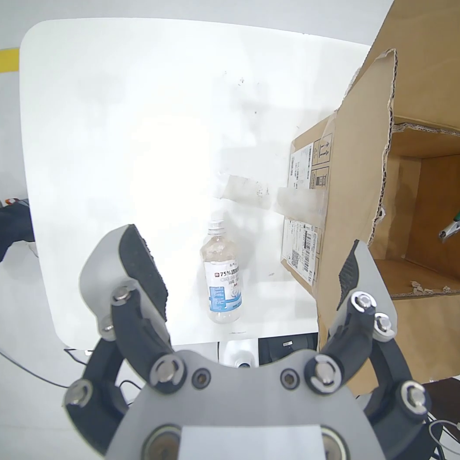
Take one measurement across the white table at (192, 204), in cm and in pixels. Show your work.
Real size: about 59.8 cm
Edges: (192, 21), (192, 343)
Size in the image = 343 - 21 = 322 px
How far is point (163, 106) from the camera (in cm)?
34.1
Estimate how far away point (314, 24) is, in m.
0.883
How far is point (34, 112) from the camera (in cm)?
31.1
